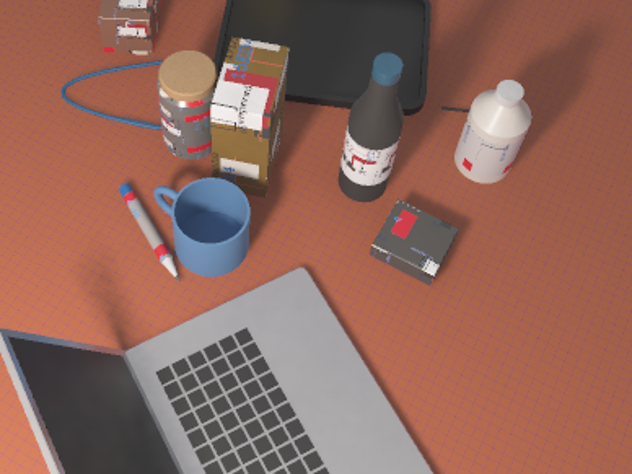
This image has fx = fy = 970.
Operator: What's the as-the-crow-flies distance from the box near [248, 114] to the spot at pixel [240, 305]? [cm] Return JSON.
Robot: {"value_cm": 21.7}
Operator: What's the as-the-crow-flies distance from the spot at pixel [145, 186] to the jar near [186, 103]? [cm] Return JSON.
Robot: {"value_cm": 13.6}
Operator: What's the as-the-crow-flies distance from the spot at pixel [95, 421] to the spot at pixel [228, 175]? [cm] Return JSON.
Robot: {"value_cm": 35.2}
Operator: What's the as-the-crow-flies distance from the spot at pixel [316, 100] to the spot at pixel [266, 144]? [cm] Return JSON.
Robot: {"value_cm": 18.9}
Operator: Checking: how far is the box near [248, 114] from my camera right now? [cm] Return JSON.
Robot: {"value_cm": 103.1}
